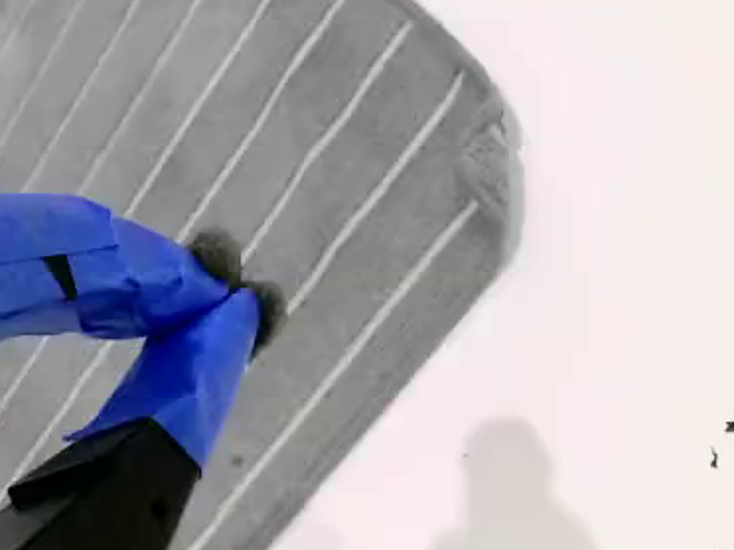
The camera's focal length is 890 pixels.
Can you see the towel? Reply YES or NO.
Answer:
YES
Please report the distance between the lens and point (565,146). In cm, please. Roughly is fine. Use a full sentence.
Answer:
The distance between the lens and point (565,146) is 23cm.
